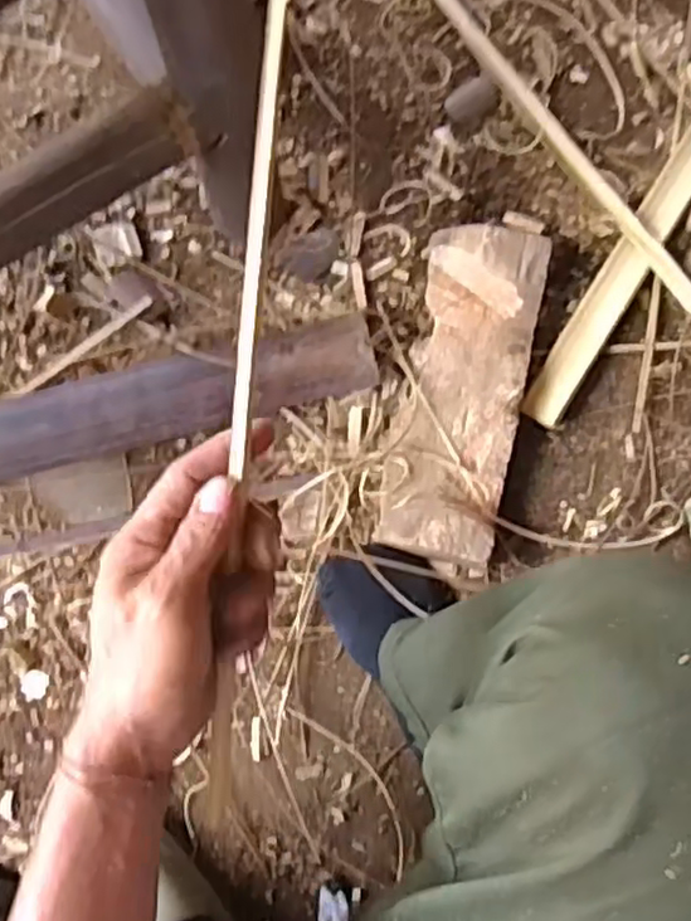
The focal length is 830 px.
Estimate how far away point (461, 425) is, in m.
0.70
